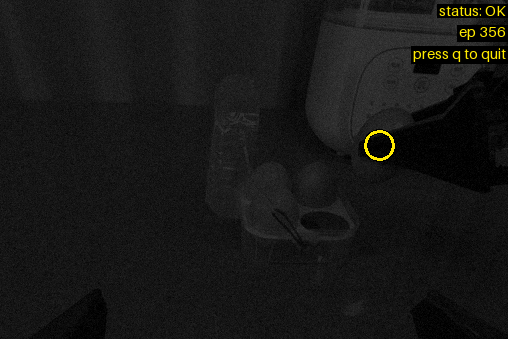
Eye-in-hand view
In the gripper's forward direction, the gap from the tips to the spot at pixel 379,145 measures 17 cm.
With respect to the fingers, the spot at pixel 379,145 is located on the right.
